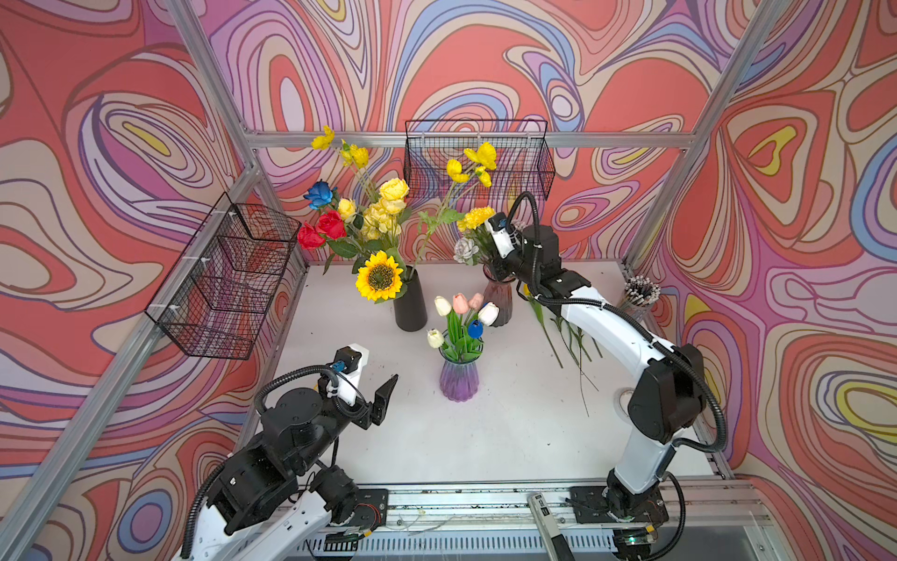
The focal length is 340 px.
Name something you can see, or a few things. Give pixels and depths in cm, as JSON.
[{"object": "sunflower", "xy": [378, 280], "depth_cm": 66.7}, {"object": "purple glass tulip vase", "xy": [458, 383], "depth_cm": 96.5}, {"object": "tulip bunch", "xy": [466, 318], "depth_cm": 77.8}, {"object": "blue tulip", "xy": [476, 327], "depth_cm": 67.6}, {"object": "black vase", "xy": [410, 307], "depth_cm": 98.6}, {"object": "mixed rose bouquet", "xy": [347, 230], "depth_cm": 70.8}]
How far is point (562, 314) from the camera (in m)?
0.619
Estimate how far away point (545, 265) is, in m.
0.645
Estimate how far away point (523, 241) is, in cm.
64.0
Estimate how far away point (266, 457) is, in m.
0.471
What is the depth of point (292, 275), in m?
1.212
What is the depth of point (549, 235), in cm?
62.5
